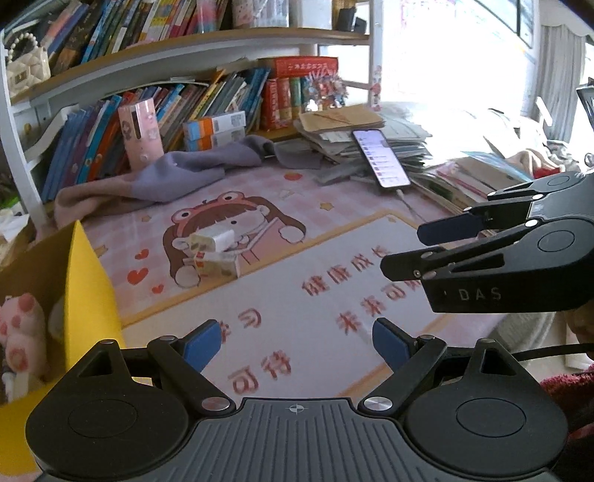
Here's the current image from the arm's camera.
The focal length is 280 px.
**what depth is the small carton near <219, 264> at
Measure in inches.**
Roughly 12.6 in

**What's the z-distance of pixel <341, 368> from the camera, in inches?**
Roughly 9.6 in

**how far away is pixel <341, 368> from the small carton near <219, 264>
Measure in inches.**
Roughly 7.2 in

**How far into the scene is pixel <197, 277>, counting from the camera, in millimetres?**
Roughly 338 mm

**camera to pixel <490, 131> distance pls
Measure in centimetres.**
Roughly 123.2 cm

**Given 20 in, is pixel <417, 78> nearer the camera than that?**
No

